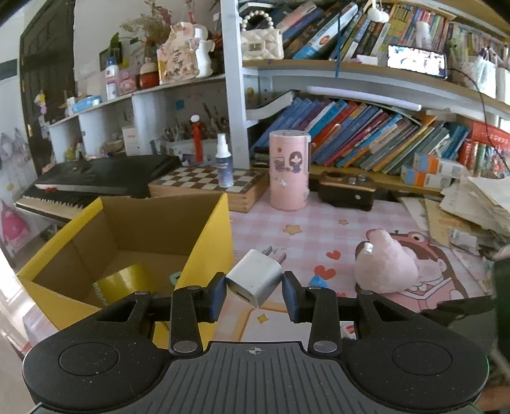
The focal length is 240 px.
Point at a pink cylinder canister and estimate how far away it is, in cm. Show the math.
Location: (289, 170)
Endpoints: (269, 170), (308, 170)
Size in the image = 308 − 269 = 39 px
True size ≈ 8.1 cm
Distance from the camera = focal length × true size / size in the image = 240 × 8.1 / 39 = 49.8 cm
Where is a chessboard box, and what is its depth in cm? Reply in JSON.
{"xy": [207, 183], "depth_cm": 54.6}
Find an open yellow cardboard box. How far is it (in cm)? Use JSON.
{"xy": [212, 235], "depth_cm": 26.5}
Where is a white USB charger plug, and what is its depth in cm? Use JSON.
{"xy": [256, 276], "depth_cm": 13.6}
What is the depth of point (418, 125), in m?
0.493
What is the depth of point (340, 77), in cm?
53.5
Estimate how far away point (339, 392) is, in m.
0.041
